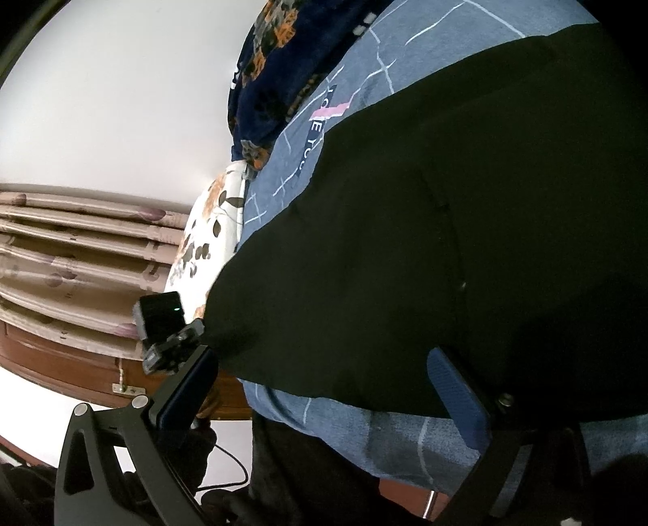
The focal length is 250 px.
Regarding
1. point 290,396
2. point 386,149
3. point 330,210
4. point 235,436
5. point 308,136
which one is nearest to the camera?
point 386,149

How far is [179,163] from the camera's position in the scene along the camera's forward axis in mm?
751

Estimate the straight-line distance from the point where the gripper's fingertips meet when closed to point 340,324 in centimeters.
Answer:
3.4

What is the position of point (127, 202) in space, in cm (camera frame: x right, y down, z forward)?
(-94.6, -35.4, 89.1)

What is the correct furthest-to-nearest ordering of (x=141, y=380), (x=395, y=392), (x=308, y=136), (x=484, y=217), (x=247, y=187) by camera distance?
1. (x=141, y=380)
2. (x=247, y=187)
3. (x=308, y=136)
4. (x=395, y=392)
5. (x=484, y=217)

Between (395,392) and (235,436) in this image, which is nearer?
(395,392)

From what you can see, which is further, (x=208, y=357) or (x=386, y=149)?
(x=386, y=149)

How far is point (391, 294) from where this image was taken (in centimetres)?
12.9

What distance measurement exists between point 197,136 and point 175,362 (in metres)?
0.710

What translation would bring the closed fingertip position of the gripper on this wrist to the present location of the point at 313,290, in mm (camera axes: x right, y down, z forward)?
(-8, -25, 64)

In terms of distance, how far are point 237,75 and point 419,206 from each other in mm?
600

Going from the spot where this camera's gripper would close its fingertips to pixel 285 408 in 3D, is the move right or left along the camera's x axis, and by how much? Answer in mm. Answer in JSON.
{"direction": "left", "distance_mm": 41}

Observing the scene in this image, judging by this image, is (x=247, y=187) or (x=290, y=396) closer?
(x=290, y=396)

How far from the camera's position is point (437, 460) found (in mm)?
89

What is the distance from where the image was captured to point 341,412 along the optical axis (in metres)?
0.162

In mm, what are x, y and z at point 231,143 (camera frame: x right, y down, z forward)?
(-301, -433, 694)

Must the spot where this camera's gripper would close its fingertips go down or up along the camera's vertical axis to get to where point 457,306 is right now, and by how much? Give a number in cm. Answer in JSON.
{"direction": "up", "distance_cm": 2.3}

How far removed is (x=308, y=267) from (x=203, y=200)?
802 millimetres

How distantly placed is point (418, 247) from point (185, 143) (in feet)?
2.836

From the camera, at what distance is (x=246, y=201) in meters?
0.664

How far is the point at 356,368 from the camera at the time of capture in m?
0.142

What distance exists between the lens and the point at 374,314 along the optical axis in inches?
5.41

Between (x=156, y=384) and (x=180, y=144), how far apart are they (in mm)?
1023

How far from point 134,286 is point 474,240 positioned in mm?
1146

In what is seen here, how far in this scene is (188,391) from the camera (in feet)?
0.250

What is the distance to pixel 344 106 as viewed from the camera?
24.2cm

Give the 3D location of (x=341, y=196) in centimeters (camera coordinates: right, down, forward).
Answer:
(1.4, -5.9, 18.0)
